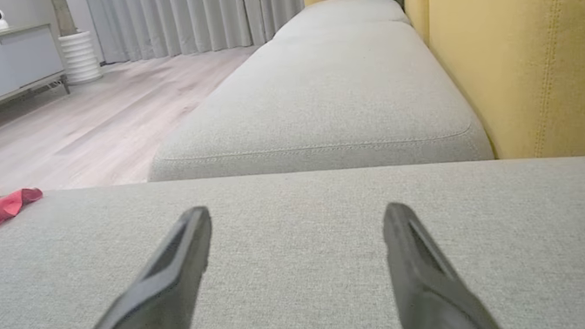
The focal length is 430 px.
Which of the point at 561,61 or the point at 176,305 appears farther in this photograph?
the point at 561,61

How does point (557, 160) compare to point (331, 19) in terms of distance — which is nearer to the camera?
point (557, 160)

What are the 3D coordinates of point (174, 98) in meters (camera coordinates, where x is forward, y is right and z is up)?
(2.491, -0.682, 0.378)

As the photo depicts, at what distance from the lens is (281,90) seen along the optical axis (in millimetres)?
824

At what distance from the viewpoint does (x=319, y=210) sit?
384mm

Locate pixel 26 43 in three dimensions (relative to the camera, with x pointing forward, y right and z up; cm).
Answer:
(272.9, -169.2, 76.7)

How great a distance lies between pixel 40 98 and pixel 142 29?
124.8cm

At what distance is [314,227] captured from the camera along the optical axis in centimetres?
35.5

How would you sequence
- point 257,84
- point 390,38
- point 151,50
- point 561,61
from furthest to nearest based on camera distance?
point 151,50
point 390,38
point 257,84
point 561,61

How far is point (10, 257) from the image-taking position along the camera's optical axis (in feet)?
1.290

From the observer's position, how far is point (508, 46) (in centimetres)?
58.7

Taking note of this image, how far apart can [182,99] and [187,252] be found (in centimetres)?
243.5

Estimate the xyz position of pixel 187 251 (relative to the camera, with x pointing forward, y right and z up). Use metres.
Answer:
(0.091, -0.023, -0.019)

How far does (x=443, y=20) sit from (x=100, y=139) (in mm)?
1536

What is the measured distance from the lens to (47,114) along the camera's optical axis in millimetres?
2632

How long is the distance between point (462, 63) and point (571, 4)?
399 mm

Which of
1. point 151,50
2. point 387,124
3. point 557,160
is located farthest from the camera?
point 151,50

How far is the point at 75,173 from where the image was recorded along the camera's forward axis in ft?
5.340

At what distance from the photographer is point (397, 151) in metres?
0.628

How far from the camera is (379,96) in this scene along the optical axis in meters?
0.733

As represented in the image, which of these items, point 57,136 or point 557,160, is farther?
point 57,136

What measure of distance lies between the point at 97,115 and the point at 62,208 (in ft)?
6.908

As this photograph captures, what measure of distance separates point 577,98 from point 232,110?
0.525 metres
